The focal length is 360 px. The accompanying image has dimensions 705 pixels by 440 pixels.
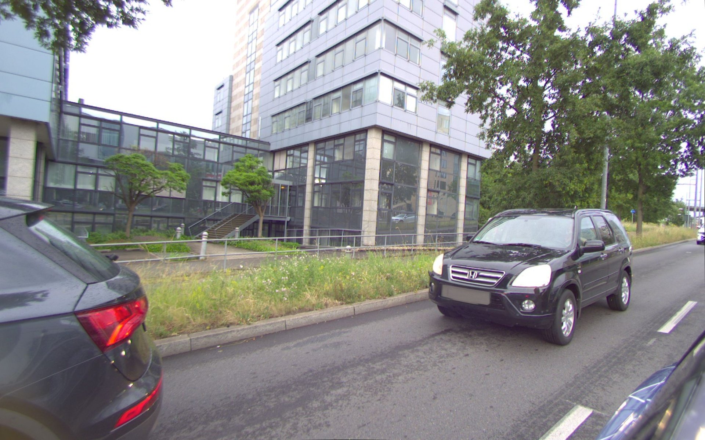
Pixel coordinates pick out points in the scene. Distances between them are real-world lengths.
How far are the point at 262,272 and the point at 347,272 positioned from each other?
1.82 m

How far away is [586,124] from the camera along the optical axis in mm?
11414

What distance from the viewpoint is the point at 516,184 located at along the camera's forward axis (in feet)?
40.9

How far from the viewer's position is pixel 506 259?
14.4 feet

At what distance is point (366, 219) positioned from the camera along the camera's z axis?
2418cm

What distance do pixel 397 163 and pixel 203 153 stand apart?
17.2 meters

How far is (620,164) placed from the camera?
75.6 feet

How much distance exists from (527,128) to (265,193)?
17852 mm

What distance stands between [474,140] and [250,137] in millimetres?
20160

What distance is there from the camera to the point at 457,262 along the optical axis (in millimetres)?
4972

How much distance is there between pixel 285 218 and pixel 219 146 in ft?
28.2

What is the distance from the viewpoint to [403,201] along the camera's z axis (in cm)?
2607

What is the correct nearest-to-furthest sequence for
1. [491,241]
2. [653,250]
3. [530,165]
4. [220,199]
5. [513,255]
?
[513,255] < [491,241] < [530,165] < [653,250] < [220,199]

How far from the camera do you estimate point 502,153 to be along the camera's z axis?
49.3 ft

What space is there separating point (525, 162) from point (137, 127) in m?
27.8

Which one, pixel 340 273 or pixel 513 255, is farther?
pixel 340 273

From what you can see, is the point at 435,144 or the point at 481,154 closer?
the point at 435,144

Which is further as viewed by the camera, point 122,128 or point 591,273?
point 122,128

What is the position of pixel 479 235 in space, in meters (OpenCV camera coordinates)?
(2.18, 0.32, 6.02)

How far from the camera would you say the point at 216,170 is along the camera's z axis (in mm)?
32294

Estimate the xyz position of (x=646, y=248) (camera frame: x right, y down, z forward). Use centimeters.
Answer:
(1428, 150, 1745)

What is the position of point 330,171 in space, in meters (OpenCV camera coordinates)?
(-1.35, -3.26, 28.09)

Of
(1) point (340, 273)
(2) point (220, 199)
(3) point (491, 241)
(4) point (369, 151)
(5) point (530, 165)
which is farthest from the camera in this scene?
(2) point (220, 199)
